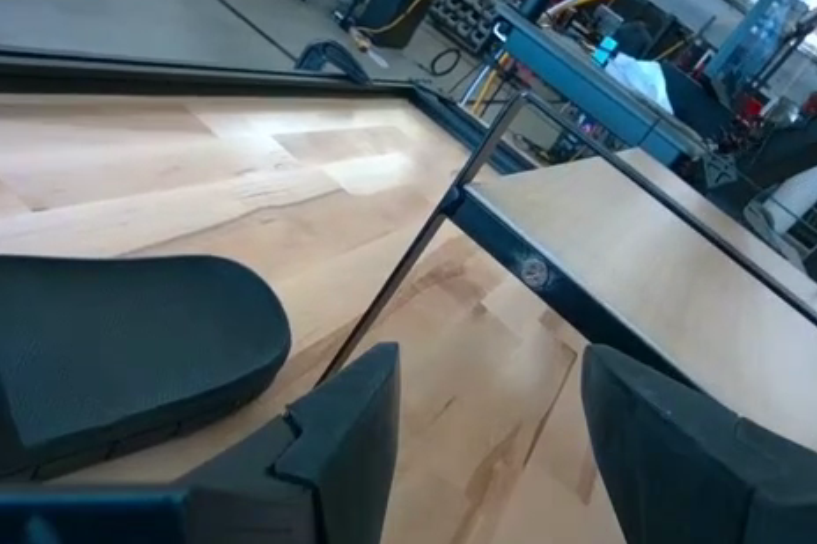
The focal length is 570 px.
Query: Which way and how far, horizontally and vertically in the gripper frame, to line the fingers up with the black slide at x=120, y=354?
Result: To center the black slide at x=120, y=354 on the tool axis, the gripper moves 12.2 cm left and 4.0 cm down.
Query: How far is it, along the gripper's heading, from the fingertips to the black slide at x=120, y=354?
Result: Around 7.8 cm forward.
